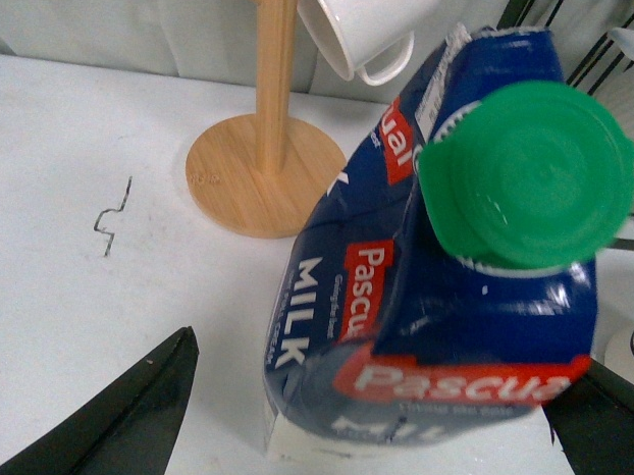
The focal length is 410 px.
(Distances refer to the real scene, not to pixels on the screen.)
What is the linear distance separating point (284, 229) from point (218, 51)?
17.5 cm

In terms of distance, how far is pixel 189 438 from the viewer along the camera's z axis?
21.5 centimetres

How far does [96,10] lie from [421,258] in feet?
1.185

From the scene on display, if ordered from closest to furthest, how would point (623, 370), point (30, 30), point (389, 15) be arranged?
point (389, 15), point (623, 370), point (30, 30)

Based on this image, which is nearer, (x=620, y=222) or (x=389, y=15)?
(x=620, y=222)

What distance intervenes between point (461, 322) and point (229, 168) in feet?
0.887

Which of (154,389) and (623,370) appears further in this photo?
(623,370)

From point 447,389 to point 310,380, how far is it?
0.032m

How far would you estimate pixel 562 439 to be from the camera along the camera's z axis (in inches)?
3.39

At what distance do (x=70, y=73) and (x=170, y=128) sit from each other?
0.116 metres

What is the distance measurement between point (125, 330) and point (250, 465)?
10.8 cm

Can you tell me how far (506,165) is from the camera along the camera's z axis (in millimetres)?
61

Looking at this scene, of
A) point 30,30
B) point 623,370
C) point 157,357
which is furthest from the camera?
point 30,30

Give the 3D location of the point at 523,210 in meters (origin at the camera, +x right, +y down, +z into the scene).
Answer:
(0.031, -0.004, 0.060)

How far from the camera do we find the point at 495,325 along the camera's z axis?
67 mm

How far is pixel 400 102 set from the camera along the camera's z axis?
13.0cm

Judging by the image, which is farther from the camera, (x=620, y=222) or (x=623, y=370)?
(x=623, y=370)

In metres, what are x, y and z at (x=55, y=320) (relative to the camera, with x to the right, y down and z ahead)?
(-0.158, 0.050, 0.243)

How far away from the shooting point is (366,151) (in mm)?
141

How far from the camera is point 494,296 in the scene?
0.066 meters

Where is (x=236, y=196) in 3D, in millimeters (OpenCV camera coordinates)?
(-59, -30, 299)

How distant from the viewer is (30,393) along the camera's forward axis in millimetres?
219

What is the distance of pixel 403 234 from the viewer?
0.232 ft
